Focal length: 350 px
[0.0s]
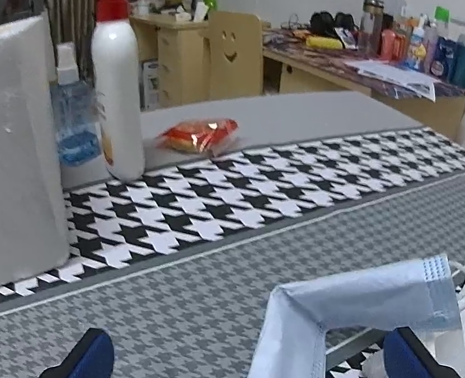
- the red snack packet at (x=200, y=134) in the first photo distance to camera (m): 0.358
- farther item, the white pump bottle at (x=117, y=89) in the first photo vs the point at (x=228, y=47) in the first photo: point at (x=228, y=47) in the first photo
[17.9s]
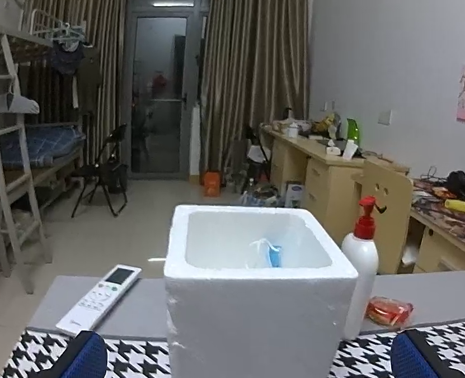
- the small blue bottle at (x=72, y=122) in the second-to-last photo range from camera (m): 0.331
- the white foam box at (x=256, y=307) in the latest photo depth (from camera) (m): 0.286
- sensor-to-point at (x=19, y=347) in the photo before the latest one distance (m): 0.163
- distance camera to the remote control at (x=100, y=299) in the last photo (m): 0.458
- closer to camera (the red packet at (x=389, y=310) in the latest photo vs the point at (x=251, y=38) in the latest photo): red packet at (x=389, y=310) in the latest photo
